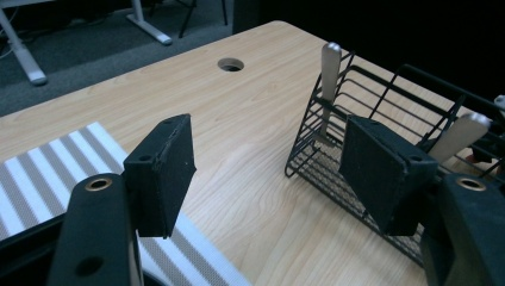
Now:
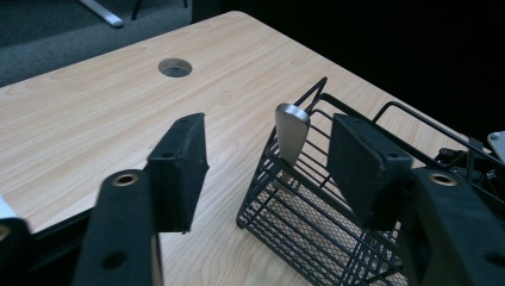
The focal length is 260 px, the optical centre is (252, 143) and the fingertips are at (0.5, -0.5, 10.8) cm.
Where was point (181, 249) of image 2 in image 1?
[243, 188]
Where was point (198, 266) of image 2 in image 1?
[257, 199]
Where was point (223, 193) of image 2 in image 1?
[273, 153]
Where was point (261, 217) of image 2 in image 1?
[308, 165]
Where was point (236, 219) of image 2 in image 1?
[285, 170]
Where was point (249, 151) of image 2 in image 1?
[293, 126]
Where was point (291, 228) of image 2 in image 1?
[333, 174]
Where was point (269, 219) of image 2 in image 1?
[315, 167]
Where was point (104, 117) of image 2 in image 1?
[181, 98]
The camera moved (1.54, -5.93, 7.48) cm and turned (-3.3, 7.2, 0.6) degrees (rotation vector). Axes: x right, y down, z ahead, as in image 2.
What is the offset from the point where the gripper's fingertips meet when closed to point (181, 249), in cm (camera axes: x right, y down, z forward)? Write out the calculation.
Same point in image 1: (243, 188)
Lens distortion: small
Without the rotation = (243, 188) rotated by (3.3, -7.2, -0.6) degrees = (211, 173)
Parallax in y = 173 - 249 = -76 px
Pixels from centre = 173 - 143 = 30 px
Depth = (focal length · move down - pixels from centre · move ahead) / parallax = (260 · (-5.93) - 30 · 7.48) / (-76) = (-1541.8 - 224.4) / (-76) = -1766.2 / (-76) = 23.2 cm
Right of the camera ≈ -6.4 cm
Down from the camera ≈ 9.6 cm
Offset = (right, down, depth) - fingertips = (-6.4, 9.6, 23.2) - (0.5, -0.5, 10.8) = (-6.9, 10.1, 12.4) cm
Between the fingers? no
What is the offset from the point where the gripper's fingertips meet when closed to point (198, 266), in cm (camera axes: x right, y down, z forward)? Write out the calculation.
Same point in image 1: (257, 199)
Lens distortion: small
Without the rotation = (257, 199) rotated by (3.3, -7.2, -0.6) degrees = (225, 184)
Parallax in y = 184 - 266 = -82 px
Pixels from centre = 184 - 143 = 41 px
Depth = (focal length · move down - pixels from centre · move ahead) / parallax = (260 · (-5.93) - 41 · 7.48) / (-82) = (-1541.8 - 306.68) / (-82) = -1848.48 / (-82) = 22.5 cm
Right of the camera ≈ -4.8 cm
Down from the camera ≈ 10.8 cm
Offset = (right, down, depth) - fingertips = (-4.8, 10.8, 22.5) - (0.5, -0.5, 10.8) = (-5.3, 11.3, 11.7) cm
Between the fingers? no
